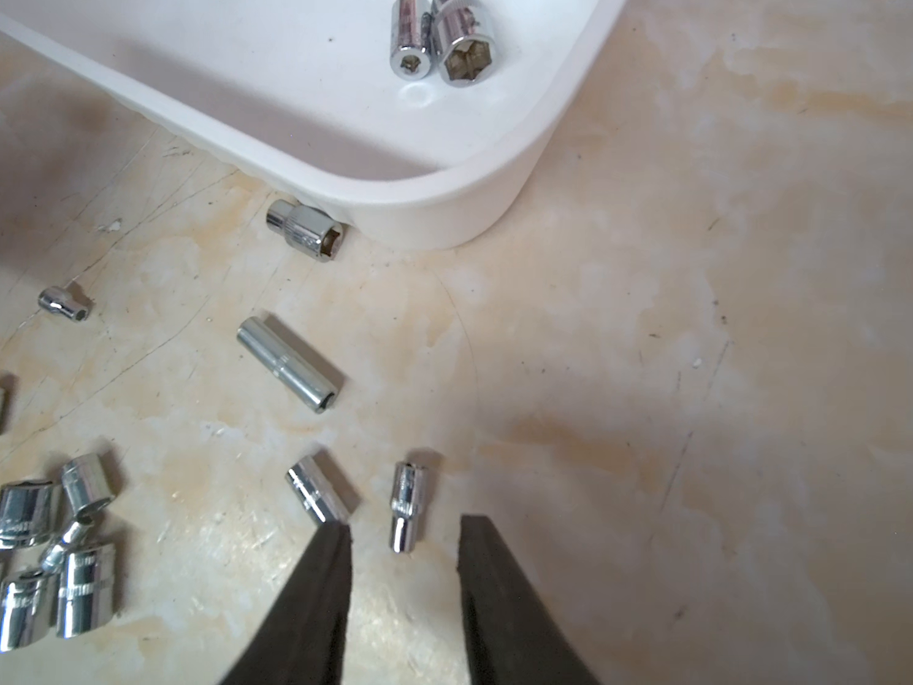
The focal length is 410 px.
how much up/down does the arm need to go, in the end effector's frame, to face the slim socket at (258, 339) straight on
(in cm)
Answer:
0.8cm up
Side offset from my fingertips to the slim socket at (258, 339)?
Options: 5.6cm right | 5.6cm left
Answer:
5.6cm left
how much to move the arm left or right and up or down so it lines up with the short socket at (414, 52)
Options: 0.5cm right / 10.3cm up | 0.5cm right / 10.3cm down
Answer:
0.5cm right / 10.3cm up
